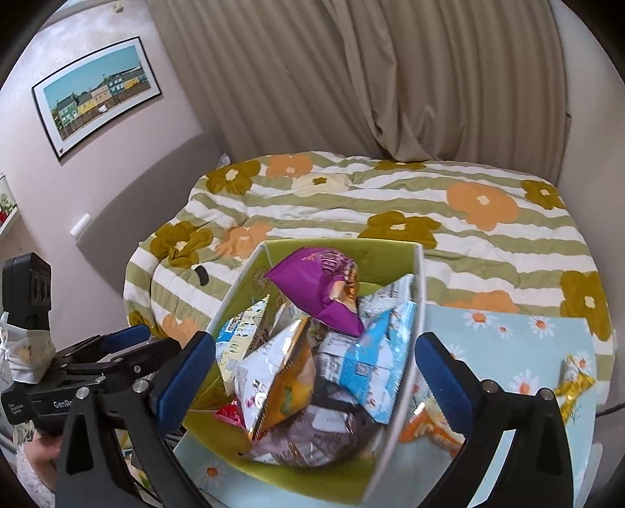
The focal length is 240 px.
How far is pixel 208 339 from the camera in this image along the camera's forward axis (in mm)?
96

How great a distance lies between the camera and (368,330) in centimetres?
20.6

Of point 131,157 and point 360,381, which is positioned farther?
point 131,157

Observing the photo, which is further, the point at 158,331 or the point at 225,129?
the point at 225,129

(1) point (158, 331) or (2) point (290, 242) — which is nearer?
(2) point (290, 242)

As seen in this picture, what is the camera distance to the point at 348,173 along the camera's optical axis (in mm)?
999

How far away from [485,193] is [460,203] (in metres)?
0.126

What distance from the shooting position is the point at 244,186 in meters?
1.042

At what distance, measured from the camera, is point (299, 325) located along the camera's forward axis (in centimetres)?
19.9

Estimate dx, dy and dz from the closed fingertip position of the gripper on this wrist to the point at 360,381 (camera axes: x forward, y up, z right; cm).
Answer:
(5.5, -6.0, 3.9)

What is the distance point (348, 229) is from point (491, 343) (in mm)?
582

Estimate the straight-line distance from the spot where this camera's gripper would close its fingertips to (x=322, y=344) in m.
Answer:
0.092

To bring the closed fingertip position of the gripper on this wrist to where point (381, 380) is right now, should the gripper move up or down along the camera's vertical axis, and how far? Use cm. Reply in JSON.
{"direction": "down", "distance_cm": 5.9}

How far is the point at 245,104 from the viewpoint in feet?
3.637

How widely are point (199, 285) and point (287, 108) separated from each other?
99.6 cm

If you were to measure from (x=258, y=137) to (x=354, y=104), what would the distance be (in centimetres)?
61.3

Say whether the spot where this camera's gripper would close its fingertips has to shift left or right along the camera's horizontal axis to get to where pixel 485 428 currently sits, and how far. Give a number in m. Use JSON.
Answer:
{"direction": "right", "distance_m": 0.051}

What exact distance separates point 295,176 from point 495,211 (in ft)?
2.755

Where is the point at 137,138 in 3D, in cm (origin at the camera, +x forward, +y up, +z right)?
(88.0, 68.2, -93.3)

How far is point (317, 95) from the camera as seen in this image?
95.7 centimetres

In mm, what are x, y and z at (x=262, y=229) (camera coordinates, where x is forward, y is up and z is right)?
(870, 136, -186)

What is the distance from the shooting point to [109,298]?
2.701ft

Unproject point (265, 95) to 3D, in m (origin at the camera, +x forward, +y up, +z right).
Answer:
(1.053, 0.936, -0.259)

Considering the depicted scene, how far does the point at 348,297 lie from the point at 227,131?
1446mm

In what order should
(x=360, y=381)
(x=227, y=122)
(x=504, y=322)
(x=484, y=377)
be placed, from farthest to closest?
1. (x=227, y=122)
2. (x=504, y=322)
3. (x=484, y=377)
4. (x=360, y=381)

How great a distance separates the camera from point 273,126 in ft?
3.874

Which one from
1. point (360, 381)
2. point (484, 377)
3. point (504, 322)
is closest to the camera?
point (360, 381)
